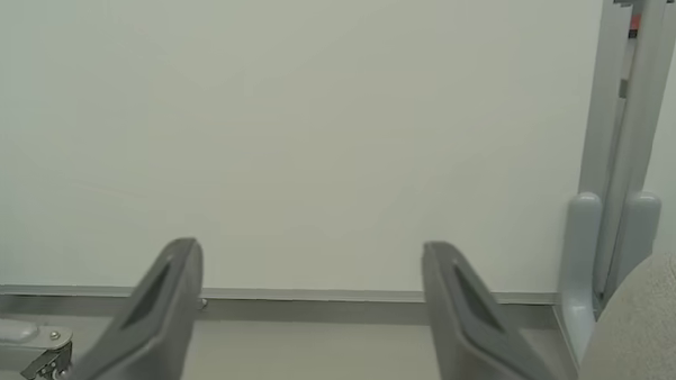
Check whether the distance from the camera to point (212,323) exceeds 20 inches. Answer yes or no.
Yes.
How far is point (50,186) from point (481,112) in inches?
23.4
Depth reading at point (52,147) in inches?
28.8
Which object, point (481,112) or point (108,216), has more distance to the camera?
point (108,216)
